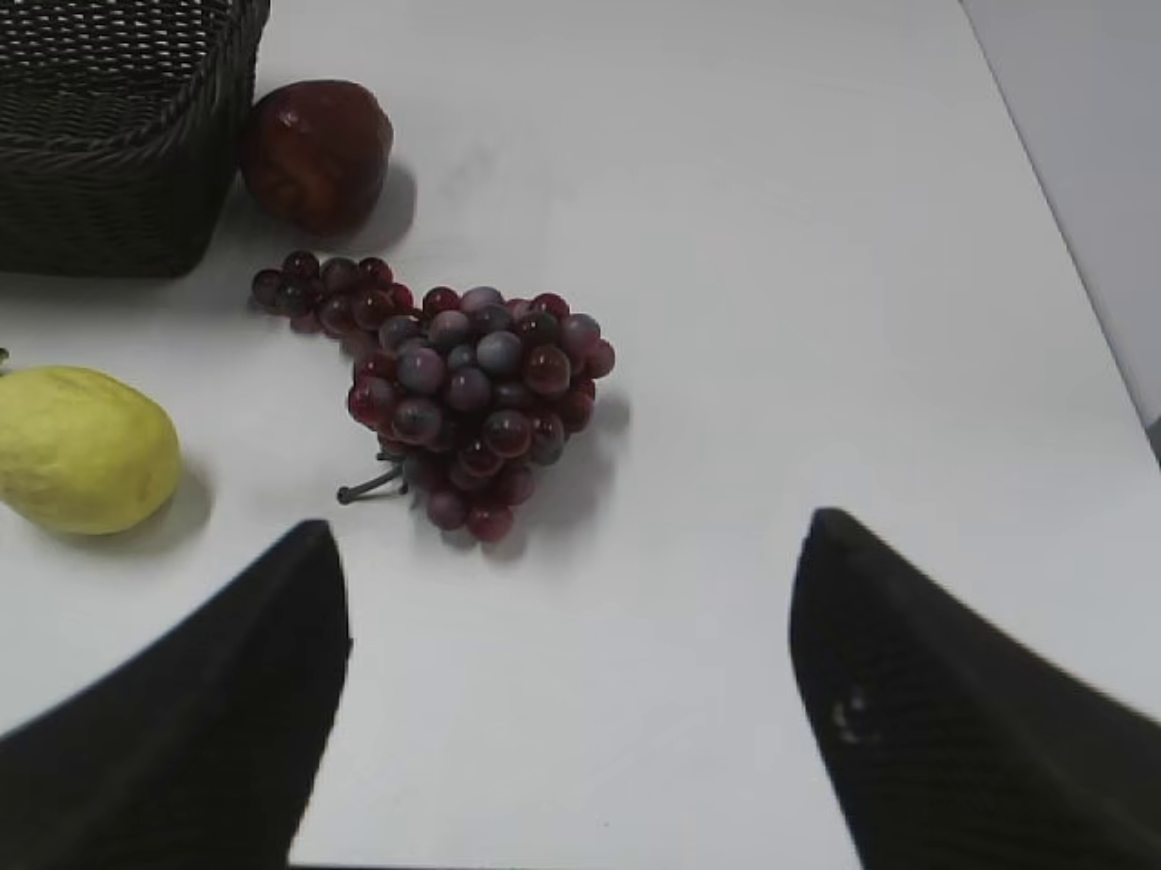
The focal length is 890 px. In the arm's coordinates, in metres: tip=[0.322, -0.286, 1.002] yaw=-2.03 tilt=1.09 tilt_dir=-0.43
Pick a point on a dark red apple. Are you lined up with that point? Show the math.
Dark red apple: at (318, 151)
Where the gripper would land if lowered vertically: below the picture
Gap right in the picture ~ -0.124 m
Gap up in the picture ~ 0.302 m
Picture right, in the arm's axes = (cos(yaw), sin(yaw)) = (cos(-2.03), sin(-2.03)) = (-0.443, -0.896)
Picture up, in the arm's axes = (-sin(yaw), cos(yaw)) = (0.896, -0.443)
Move = gap right * picture right + gap up * picture up = -0.124 * (-0.443, -0.896) + 0.302 * (0.896, -0.443) = (0.326, -0.023) m
Goal = tip + move = (0.322, -0.286) + (0.326, -0.023) = (0.648, -0.309) m
Length of the move = sqrt(0.326**2 + (-0.023)**2) = 0.327 m
Lined up (within 0.02 m)? 0.327 >= 0.02, so no
